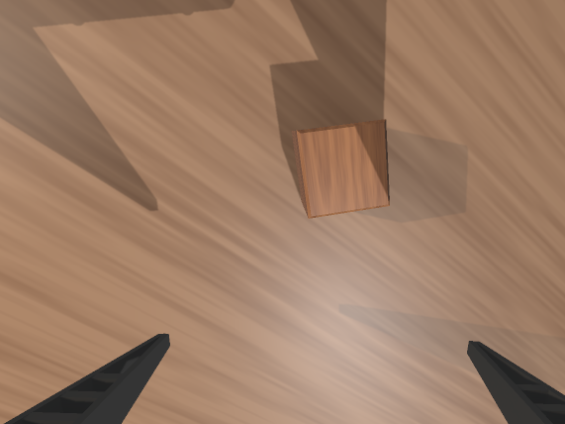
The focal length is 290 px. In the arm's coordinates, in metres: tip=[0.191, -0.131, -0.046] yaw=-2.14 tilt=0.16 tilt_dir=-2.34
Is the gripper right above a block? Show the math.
Block: at (342, 167)
Where the gripper would land: (302, 271)
Offset right in the picture ~ 0.010 m
Offset up in the picture ~ 0.053 m
Picture right, in the arm's axes = (cos(yaw), sin(yaw)) = (cos(-2.14), sin(-2.14)) = (-0.539, -0.842)
Picture up, in the arm's axes = (-sin(yaw), cos(yaw)) = (0.842, -0.539)
Move = offset right * picture right + offset up * picture up = 0.010 * (-0.539, -0.842) + 0.053 * (0.842, -0.539) = (0.039, -0.037) m
Target = tip + move = (0.191, -0.131) + (0.039, -0.037) = (0.230, -0.168) m
Distance to move = sqrt(0.039**2 + (-0.037)**2) = 0.054 m
Lined up (within 0.02 m)? 0.054 >= 0.02, so no
